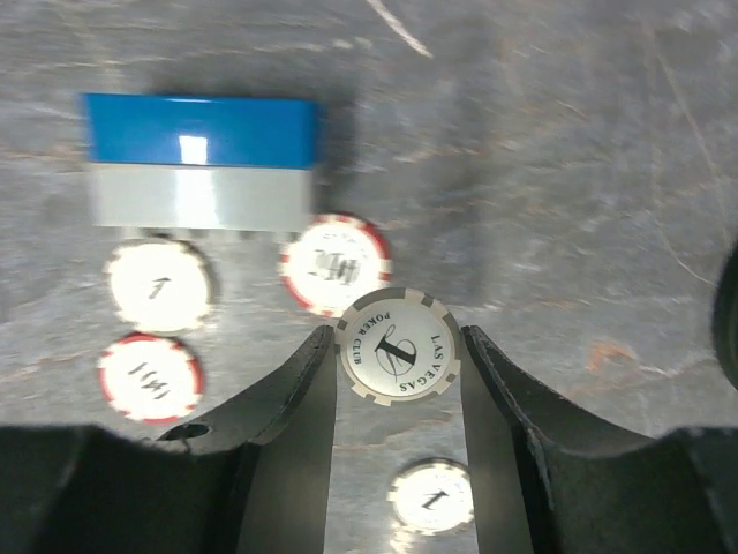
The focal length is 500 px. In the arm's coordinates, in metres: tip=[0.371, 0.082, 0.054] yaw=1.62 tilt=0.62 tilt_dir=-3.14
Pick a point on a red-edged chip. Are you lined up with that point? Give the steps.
Red-edged chip: pixel (334, 264)
Spot straight below the gripper: (401, 336)
Offset right in the image: about -0.024 m
Offset up in the image: about 0.012 m
Image right, in the arm's axes = (cos(yaw), sin(yaw)) = (cos(1.62), sin(1.62)) = (-0.049, 0.999)
Image up, in the arm's axes = (-sin(yaw), cos(yaw)) = (-0.999, -0.049)
Move = offset right * image right + offset up * image up = -0.024 * (-0.049, 0.999) + 0.012 * (-0.999, -0.049) = (-0.011, -0.025) m
New position = tip + move = (0.371, 0.082) + (-0.011, -0.025) = (0.360, 0.057) m
Length of the move = sqrt((-0.011)^2 + (-0.025)^2) = 0.027 m
Lined up (within 0.02 m)? 0.027 >= 0.02, so no
